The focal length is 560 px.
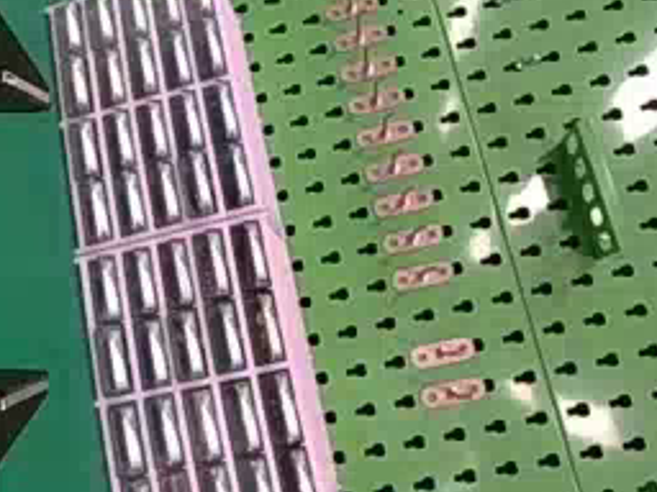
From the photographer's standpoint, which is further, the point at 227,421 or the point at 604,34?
the point at 604,34

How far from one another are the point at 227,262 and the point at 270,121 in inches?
10.78

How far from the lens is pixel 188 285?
0.591 metres

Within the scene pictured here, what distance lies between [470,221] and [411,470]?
321 millimetres

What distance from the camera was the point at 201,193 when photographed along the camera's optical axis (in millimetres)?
604

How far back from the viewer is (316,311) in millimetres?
732

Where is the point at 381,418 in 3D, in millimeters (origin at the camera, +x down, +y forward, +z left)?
(217, 702, -64)

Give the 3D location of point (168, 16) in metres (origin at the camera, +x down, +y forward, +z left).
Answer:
(-0.276, 0.649, 0.193)

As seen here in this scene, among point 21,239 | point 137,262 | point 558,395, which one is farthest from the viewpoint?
point 558,395

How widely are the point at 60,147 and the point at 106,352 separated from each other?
0.251 metres

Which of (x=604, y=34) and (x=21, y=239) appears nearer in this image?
(x=21, y=239)

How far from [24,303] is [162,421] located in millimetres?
185

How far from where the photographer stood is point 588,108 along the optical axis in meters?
0.747

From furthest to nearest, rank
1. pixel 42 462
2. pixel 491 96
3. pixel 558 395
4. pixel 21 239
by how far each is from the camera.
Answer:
pixel 491 96 > pixel 558 395 > pixel 21 239 > pixel 42 462

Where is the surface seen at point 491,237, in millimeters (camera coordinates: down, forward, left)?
(-12, 729, -208)

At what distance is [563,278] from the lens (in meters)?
0.714

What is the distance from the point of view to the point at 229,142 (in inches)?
24.41

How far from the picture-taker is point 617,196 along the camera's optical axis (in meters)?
0.663

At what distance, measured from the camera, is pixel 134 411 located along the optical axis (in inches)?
22.47

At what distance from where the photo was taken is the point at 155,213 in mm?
610

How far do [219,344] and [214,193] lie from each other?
0.165 metres

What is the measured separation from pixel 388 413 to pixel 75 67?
0.573 metres

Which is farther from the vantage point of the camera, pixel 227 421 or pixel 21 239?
pixel 227 421
